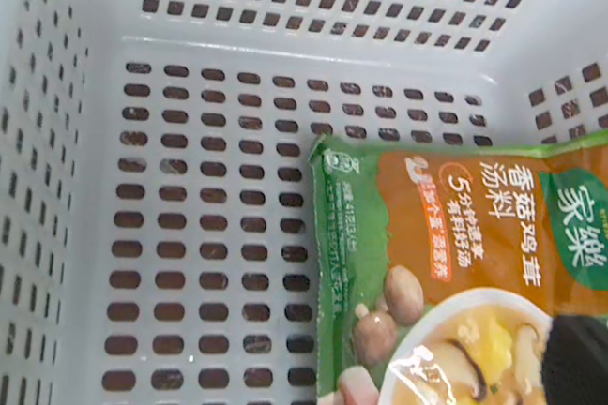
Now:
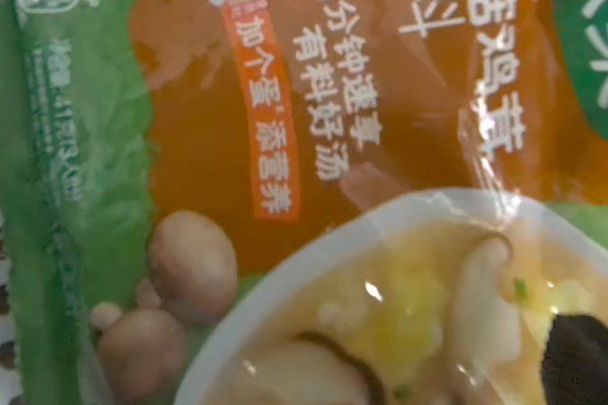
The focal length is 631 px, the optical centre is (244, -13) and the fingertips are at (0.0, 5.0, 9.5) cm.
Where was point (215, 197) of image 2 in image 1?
[414, 263]
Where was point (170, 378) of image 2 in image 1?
[388, 351]
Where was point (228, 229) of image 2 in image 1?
[419, 279]
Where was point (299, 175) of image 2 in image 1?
[450, 262]
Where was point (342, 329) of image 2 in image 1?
[468, 342]
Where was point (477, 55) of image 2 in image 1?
[520, 232]
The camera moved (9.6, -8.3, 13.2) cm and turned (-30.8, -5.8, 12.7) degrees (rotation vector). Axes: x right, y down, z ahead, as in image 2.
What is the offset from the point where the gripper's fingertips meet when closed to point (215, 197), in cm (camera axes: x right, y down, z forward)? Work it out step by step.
Same point in image 1: (414, 263)
Lens distortion: small
Corrected for the turn = (414, 263) rotated by (30.8, 5.8, -12.7) degrees = (490, -136)
Disparity in y = -136 - 197 = -333 px
Pixels from centre = -136 - (-13) = -123 px
Depth = (focal length * move down - pixels from centre * move ahead) / disparity = (631 * (-8.3) - (-123) * 13.2) / (-333) = (-5237.3 - (-1623.6)) / (-333) = -3613.7 / (-333) = 10.9 cm
Right of the camera ≈ -0.5 cm
Down from the camera ≈ 3.4 cm
From the fingertips = (right, down, depth) - fingertips = (-0.5, 3.4, 10.9) - (0.0, 5.0, 9.5) = (-0.5, -1.6, 1.4) cm
If I closed now, would that point be between the fingertips? no
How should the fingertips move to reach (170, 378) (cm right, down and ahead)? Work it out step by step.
Same point in image 1: (388, 351)
Lens distortion: small
Corrected for the turn = (388, 351) rotated by (30.8, 5.8, -12.7) degrees = (469, -57)
Disparity in y = -57 - 378 = -435 px
Pixels from centre = -57 - (-13) = -44 px
Depth = (focal length * move down - pixels from centre * move ahead) / disparity = (631 * (-8.3) - (-44) * 13.2) / (-435) = (-5237.3 - (-580.8)) / (-435) = -4656.5 / (-435) = 10.7 cm
Right of the camera ≈ -1.3 cm
Down from the camera ≈ 6.2 cm
From the fingertips = (right, down, depth) - fingertips = (-1.3, 6.2, 10.7) - (0.0, 5.0, 9.5) = (-1.3, 1.2, 1.2) cm
If I closed now, would that point be between the fingertips? maybe
